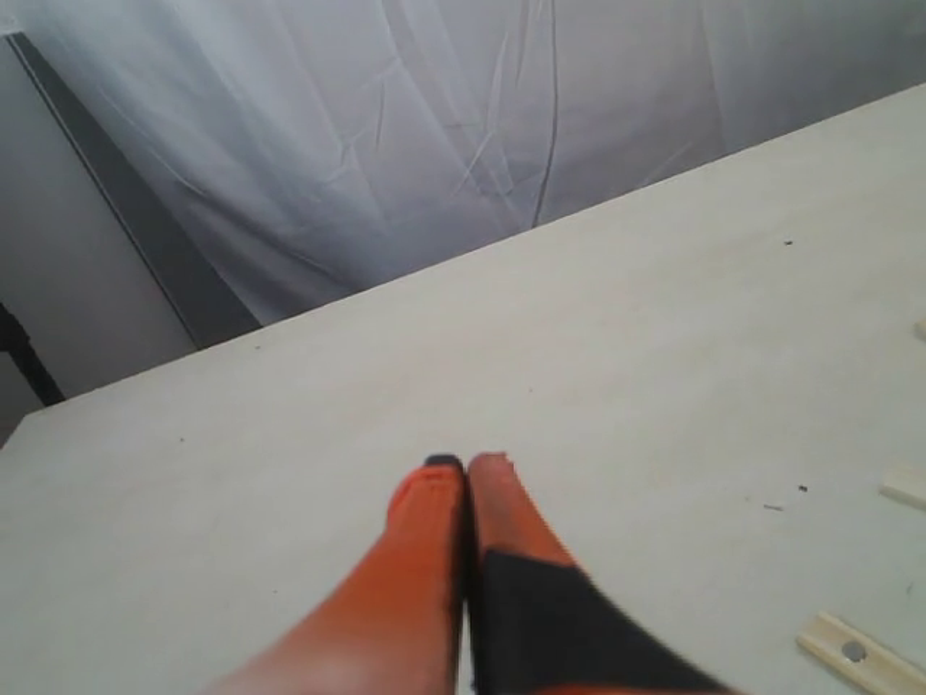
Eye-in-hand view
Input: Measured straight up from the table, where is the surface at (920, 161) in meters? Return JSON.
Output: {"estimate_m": 0.000}
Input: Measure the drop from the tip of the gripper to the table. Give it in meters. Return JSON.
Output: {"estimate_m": 0.191}
